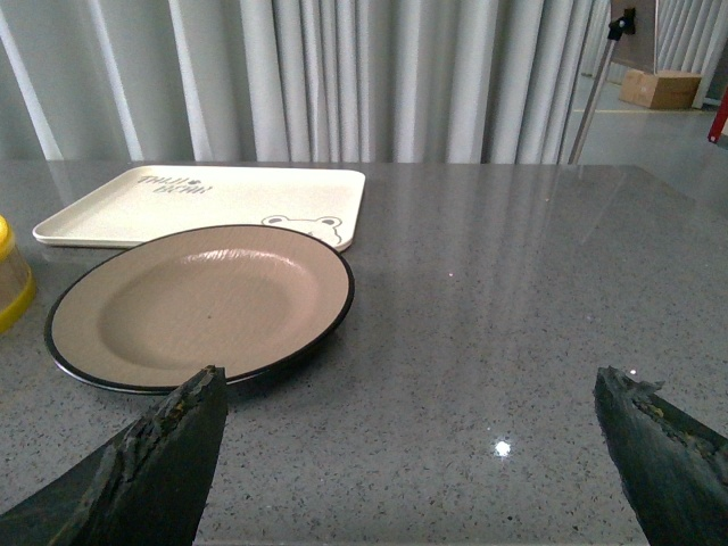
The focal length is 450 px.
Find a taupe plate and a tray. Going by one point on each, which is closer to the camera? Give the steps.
Taupe plate: pixel (236, 298), depth ~ 39.1 cm
Tray: pixel (152, 201), depth ~ 62.8 cm
Depths: 39.1 < 62.8
Answer: taupe plate
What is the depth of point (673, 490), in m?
0.077
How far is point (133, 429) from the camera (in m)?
0.075
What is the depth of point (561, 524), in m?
0.235
